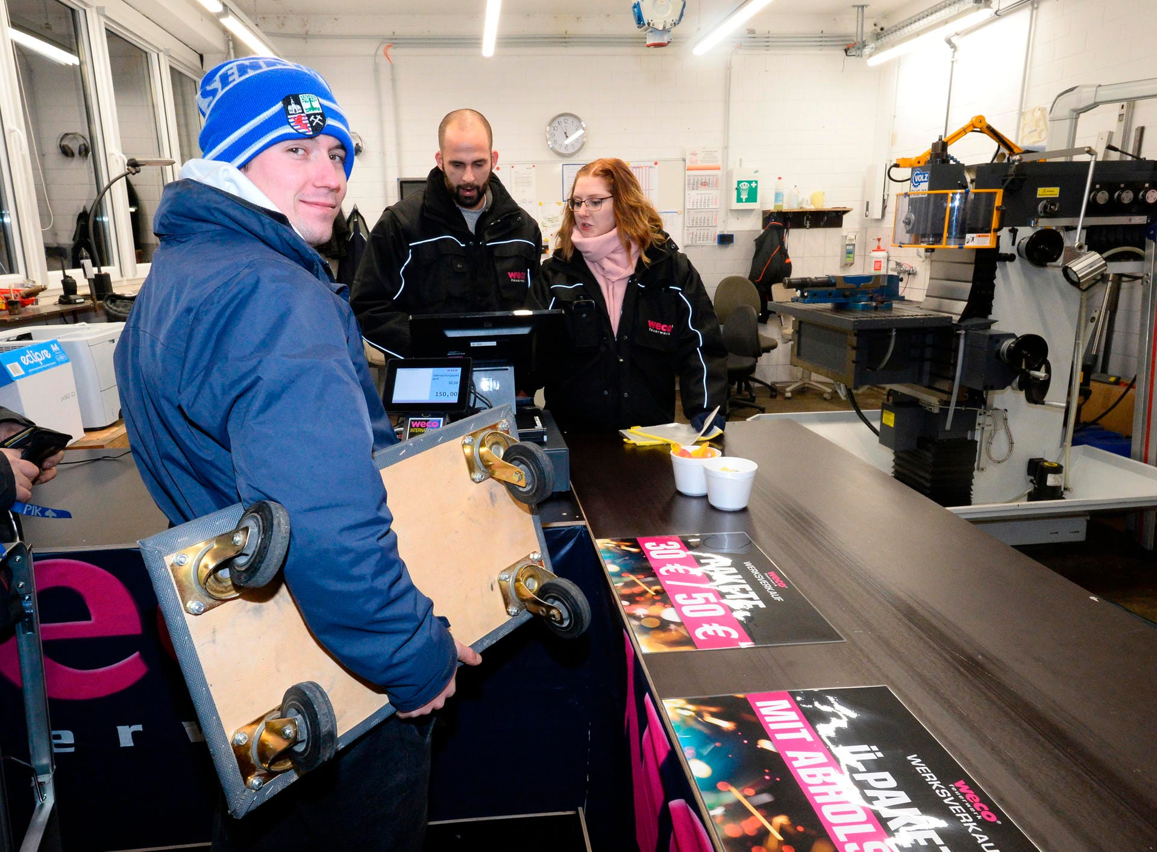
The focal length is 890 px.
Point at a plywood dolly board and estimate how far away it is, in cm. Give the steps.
Pixel: (272, 639)
Opposite edges: (192, 695), (549, 479)
Apparent size = √((549 − 192)² + (695 − 479)²) = 417 px
Actual size ≈ 55.8 cm
Depth = focal length × actual size ÷ apparent size = 890 × 55.8 ÷ 417 = 119.1 cm
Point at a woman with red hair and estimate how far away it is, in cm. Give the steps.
Pixel: (626, 314)
Opposite edges: (593, 161), (649, 425)
Apparent size = √((649 − 593)² + (425 − 161)²) = 270 px
Actual size ≈ 71.9 cm
Depth = focal length × actual size ÷ apparent size = 890 × 71.9 ÷ 270 = 237.0 cm
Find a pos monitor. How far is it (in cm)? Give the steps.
Pixel: (492, 346)
Opposite edges: (410, 338), (554, 351)
Apparent size = √((554 − 410)² + (351 − 338)²) = 145 px
Actual size ≈ 30.4 cm
Depth = focal length × actual size ÷ apparent size = 890 × 30.4 ÷ 145 = 186.6 cm
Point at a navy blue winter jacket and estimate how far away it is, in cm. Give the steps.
Pixel: (273, 426)
Opposite edges: (167, 190), (412, 708)
Apparent size = √((412 − 167)² + (708 − 190)²) = 573 px
Actual size ≈ 73.5 cm
Depth = focal length × actual size ÷ apparent size = 890 × 73.5 ÷ 573 = 114.2 cm
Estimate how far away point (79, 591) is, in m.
1.699
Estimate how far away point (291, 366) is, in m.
1.112
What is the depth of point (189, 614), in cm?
110.3
